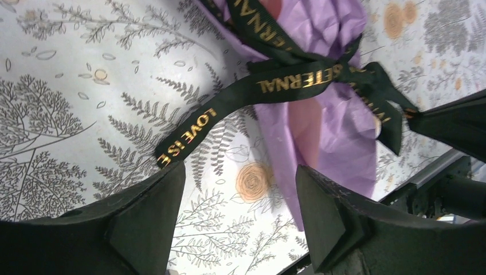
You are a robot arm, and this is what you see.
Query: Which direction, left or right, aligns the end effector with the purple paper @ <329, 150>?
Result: Right, I think.
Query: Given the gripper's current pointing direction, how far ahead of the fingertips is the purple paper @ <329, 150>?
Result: About 6.9 cm.
